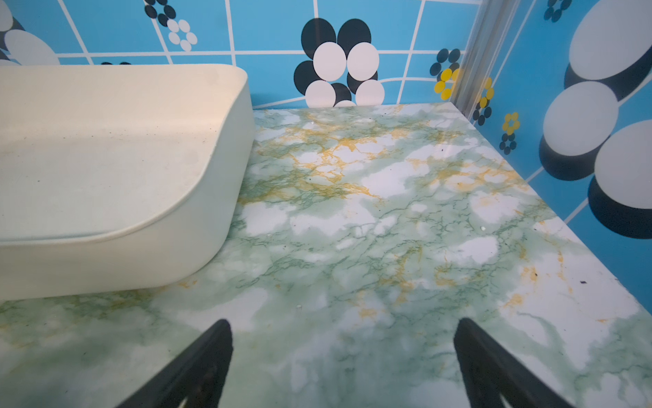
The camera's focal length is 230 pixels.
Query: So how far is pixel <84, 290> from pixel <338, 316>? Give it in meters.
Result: Somewhere around 0.179 meters.
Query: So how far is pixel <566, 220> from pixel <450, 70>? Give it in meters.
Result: Somewhere around 0.286 meters.
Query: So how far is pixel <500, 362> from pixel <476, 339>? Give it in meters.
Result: Somewhere around 0.009 meters.
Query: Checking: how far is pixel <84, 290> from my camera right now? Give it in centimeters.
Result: About 17.0 centimeters from the camera.
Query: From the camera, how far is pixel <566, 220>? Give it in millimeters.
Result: Depth: 275 millimeters.
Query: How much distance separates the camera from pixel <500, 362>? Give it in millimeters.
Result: About 66 millimeters from the camera.
